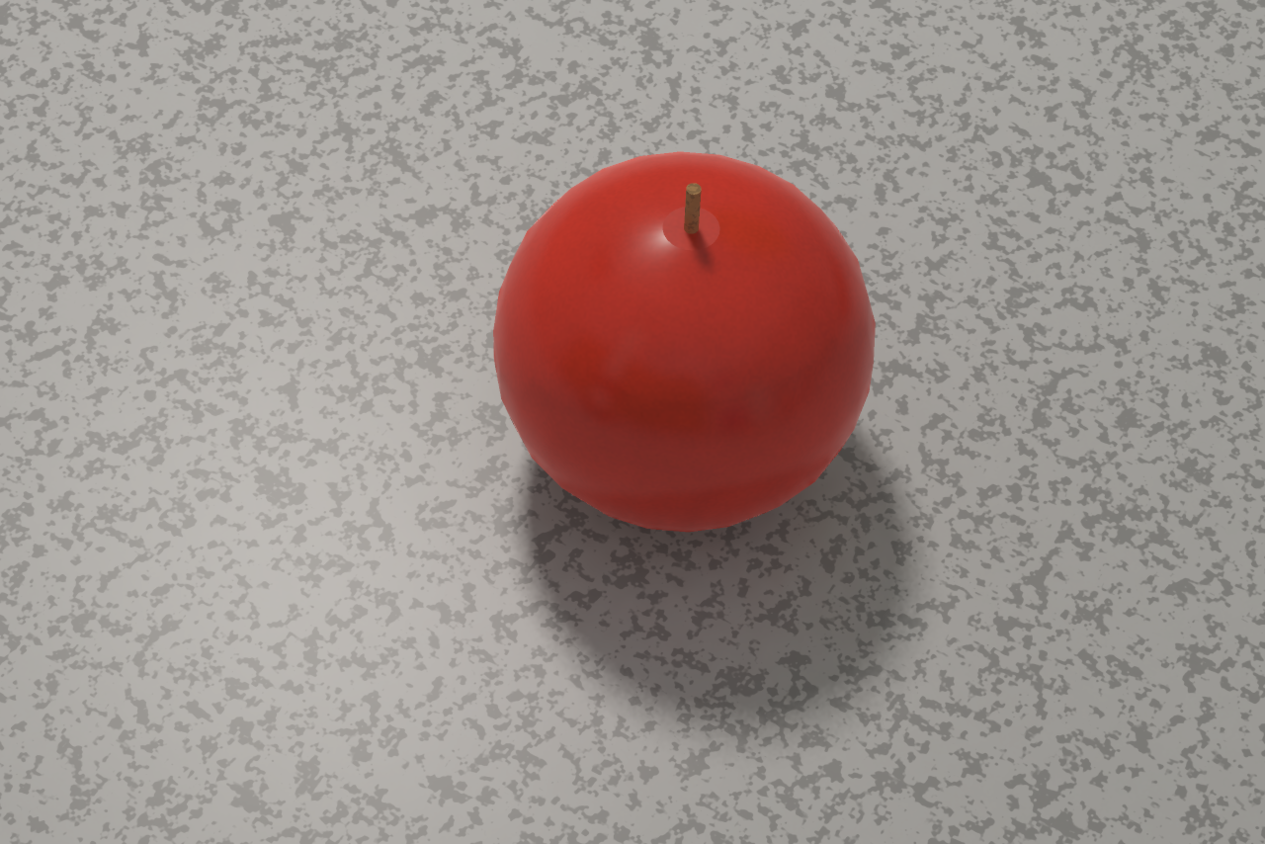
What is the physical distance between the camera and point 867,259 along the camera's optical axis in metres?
0.568

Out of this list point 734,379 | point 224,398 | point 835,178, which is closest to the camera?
point 734,379

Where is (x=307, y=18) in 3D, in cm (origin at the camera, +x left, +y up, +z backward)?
(6.8, 8.4, -60.2)

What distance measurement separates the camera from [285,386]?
546 millimetres

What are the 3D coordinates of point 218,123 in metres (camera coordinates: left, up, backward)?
(0.083, 0.060, -0.584)

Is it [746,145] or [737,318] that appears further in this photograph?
[746,145]

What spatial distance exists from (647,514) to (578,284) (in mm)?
43

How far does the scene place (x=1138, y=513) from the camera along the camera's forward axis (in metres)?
0.533

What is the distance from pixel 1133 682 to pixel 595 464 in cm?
10.4

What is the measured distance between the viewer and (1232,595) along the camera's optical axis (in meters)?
0.523

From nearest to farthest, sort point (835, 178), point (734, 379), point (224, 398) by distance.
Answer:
point (734, 379)
point (224, 398)
point (835, 178)

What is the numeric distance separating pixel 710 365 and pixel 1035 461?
0.283 ft

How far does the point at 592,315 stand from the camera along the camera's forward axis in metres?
0.486

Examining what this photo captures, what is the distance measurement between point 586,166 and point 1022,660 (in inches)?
5.46

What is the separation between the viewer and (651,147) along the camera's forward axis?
1.914 ft

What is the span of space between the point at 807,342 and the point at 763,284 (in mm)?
13

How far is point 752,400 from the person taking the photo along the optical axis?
48.5 cm

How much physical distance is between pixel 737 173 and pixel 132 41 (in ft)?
0.518

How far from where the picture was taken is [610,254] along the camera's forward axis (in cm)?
48.8

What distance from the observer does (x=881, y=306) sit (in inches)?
22.07

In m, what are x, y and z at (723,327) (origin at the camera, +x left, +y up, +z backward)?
(-0.015, 0.016, -0.483)

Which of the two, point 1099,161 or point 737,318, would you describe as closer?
point 737,318
